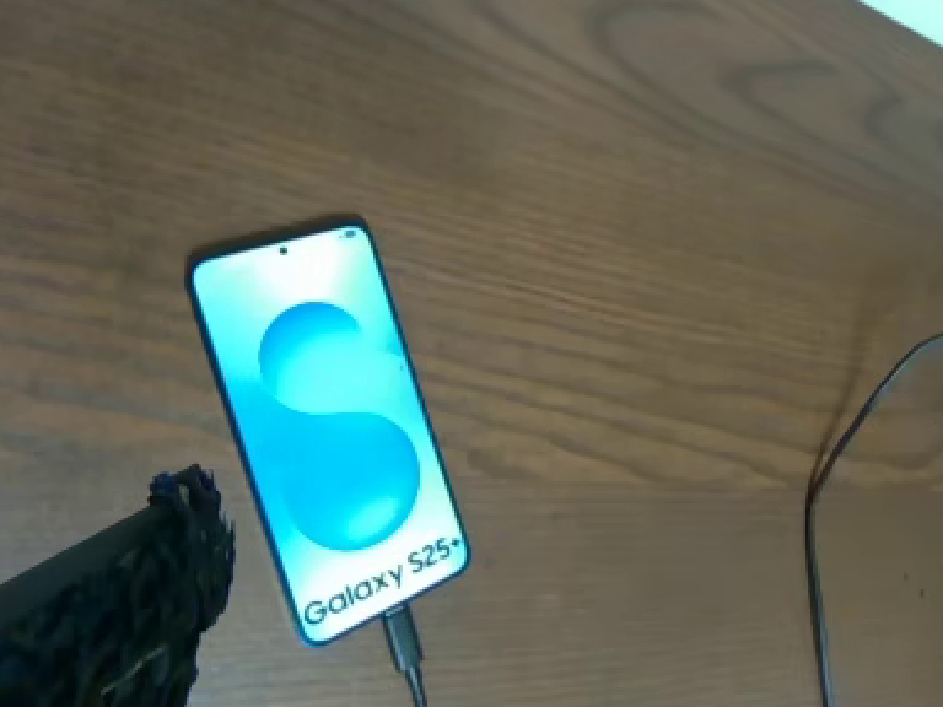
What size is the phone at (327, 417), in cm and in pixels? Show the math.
Actual size ≈ 15.8 cm
Endpoints: (270, 234), (387, 606)
Size in the image = √((387 - 270)² + (606 - 234)²) = 390 px
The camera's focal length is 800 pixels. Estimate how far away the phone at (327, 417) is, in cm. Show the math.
Depth = focal length × actual size / size in the image = 800 × 15.8 / 390 = 32.4 cm
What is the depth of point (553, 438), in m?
0.385
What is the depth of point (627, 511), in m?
0.402
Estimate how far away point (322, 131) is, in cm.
34.5
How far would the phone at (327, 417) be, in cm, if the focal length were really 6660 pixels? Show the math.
Depth = focal length × actual size / size in the image = 6660 × 15.8 / 390 = 269.8 cm
